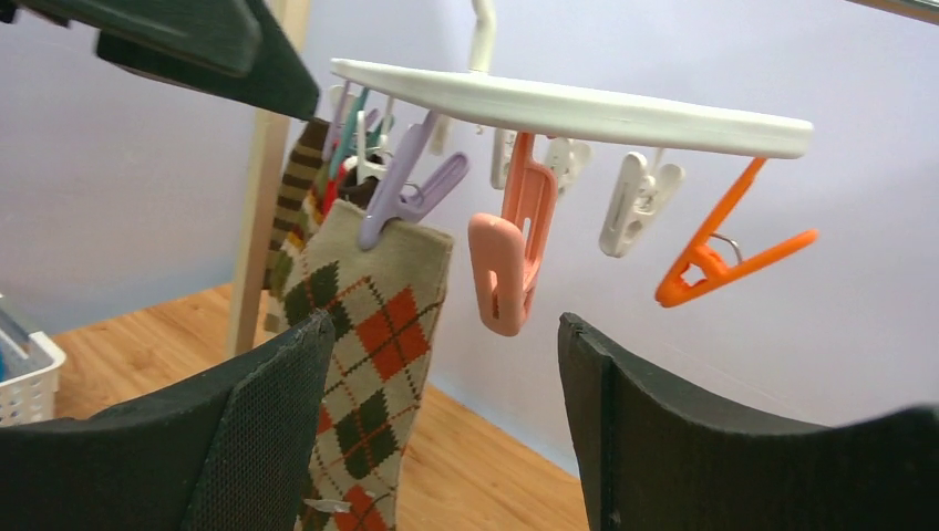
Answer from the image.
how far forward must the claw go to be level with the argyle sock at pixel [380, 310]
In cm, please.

4.6 cm forward.

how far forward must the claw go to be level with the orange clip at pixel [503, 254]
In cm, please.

1.4 cm forward.

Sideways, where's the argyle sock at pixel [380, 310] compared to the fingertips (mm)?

That's 34 mm to the left.

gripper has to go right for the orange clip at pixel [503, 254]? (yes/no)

Yes

